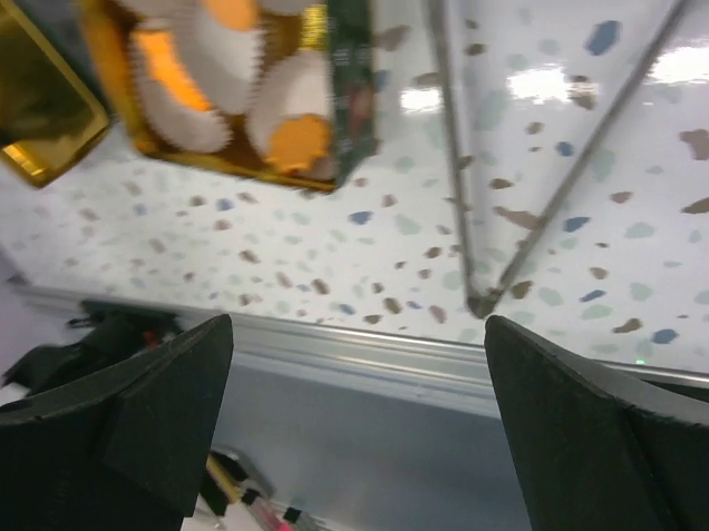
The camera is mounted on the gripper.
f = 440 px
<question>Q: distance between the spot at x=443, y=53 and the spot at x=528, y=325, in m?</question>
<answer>0.203 m.</answer>
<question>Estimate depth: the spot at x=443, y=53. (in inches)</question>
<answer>9.4 in.</answer>
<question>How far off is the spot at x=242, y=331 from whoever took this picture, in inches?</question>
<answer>20.1 in.</answer>
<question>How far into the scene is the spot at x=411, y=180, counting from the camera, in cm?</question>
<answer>29.7 cm.</answer>
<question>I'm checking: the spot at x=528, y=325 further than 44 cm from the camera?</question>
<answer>No.</answer>
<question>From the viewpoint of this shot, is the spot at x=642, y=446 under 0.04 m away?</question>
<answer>No.</answer>
